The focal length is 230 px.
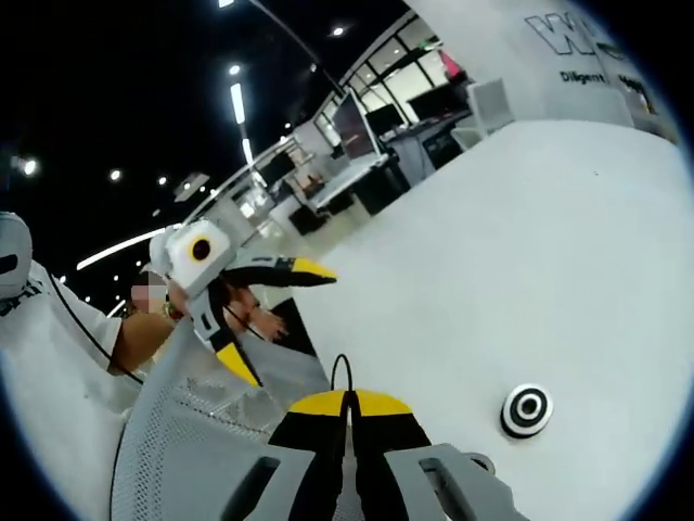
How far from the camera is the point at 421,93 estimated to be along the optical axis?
2260 millimetres

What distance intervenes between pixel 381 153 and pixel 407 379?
0.589m

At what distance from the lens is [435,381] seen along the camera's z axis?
0.624 ft

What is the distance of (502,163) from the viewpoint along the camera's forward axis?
43.4cm

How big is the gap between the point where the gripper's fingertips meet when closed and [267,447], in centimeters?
8.1

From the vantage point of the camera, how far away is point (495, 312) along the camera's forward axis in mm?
205

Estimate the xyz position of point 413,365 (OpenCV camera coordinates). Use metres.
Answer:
(0.066, 0.092, 0.218)

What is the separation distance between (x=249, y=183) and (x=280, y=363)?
17.130ft

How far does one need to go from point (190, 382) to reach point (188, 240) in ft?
0.471

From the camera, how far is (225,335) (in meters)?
0.184

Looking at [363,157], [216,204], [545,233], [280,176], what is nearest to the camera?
[545,233]

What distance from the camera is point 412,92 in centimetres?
254.7

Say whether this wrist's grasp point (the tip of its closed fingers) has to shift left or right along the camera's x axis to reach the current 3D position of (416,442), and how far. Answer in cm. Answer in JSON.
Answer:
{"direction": "right", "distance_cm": 1.7}

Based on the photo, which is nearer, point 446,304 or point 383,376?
point 383,376

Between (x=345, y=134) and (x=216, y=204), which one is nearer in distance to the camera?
(x=345, y=134)

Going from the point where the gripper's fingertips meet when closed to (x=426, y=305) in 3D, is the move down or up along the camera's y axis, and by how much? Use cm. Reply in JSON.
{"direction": "up", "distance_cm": 2.5}

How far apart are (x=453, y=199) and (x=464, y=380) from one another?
1.265 feet

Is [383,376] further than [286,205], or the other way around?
[286,205]

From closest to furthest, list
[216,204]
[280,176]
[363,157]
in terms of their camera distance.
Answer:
[363,157]
[280,176]
[216,204]

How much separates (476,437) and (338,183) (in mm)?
713

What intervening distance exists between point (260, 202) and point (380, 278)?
500.3cm

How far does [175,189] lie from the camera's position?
126.62 inches

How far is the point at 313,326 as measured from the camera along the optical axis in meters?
0.371

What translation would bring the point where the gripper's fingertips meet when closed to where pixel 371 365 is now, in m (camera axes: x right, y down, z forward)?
(0.020, 0.041, 0.123)

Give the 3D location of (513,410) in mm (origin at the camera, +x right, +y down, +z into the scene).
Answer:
(117, 97, 112)

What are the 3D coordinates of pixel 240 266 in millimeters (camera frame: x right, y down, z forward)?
(-122, -10, 234)

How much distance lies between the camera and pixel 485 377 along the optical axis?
163mm
